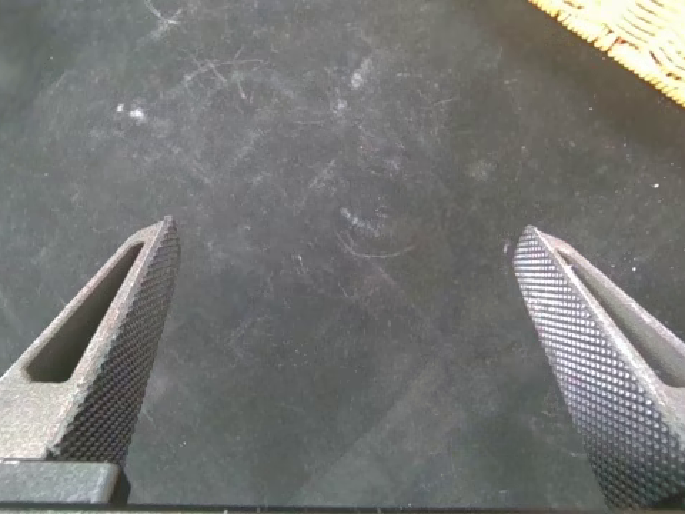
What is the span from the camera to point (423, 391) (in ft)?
0.706

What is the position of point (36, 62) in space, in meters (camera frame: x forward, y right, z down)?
(0.271, -0.188, -0.120)

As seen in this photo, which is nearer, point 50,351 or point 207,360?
point 50,351

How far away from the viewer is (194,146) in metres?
0.249

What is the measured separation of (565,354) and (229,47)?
0.235 m

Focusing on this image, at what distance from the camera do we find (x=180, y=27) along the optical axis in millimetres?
264

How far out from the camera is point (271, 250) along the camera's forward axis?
0.235m

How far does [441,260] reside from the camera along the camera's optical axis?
0.226 m

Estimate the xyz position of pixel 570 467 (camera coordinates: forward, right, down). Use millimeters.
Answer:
(204, 98, 91)

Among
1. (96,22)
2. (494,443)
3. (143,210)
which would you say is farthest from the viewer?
(96,22)

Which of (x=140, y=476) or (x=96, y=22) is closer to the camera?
(x=140, y=476)

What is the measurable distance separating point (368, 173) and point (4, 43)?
0.247 meters

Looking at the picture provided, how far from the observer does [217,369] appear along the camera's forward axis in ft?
0.743

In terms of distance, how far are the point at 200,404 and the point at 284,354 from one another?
1.93 inches

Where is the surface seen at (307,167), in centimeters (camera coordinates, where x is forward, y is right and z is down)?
(24.1, -1.9, -4.6)

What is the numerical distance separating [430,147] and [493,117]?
0.112ft

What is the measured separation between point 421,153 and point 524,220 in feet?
0.193

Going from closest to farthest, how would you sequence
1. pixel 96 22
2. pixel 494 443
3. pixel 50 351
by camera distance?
1. pixel 50 351
2. pixel 494 443
3. pixel 96 22

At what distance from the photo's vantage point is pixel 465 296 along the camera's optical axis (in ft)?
0.728

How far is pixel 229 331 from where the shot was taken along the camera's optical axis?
22.9 cm

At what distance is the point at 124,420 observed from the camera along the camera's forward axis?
0.301 ft

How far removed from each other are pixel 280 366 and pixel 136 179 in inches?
5.12

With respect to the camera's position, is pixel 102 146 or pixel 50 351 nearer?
pixel 50 351
